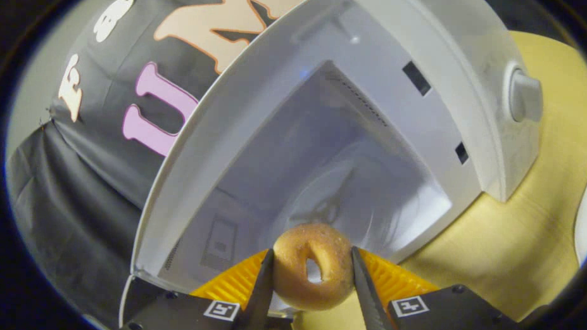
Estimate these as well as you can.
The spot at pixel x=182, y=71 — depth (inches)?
16.8
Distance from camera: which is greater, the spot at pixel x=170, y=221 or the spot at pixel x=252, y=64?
spot at pixel x=170, y=221
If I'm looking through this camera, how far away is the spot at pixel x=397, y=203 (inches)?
7.7
